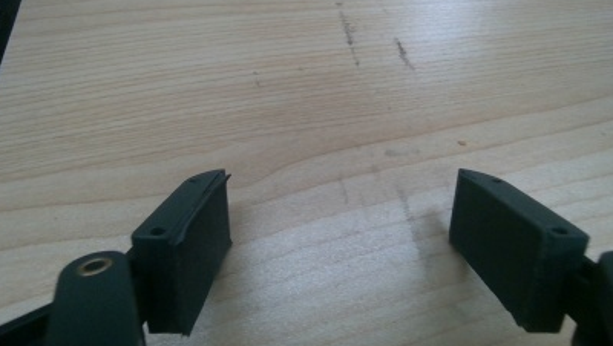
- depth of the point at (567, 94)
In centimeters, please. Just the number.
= 13.3
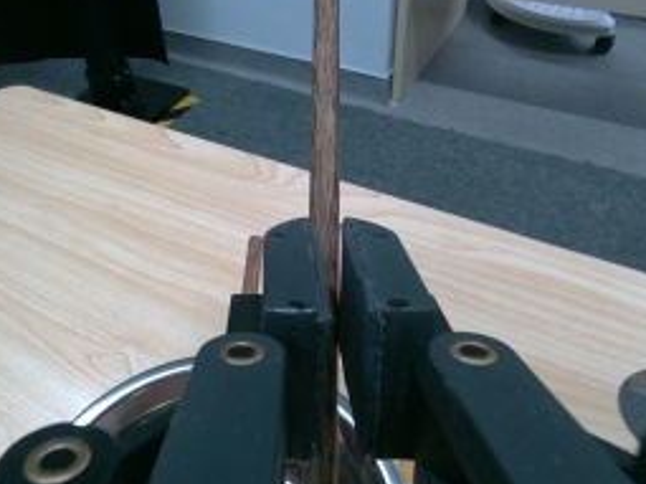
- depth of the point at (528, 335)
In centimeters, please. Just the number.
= 29.0
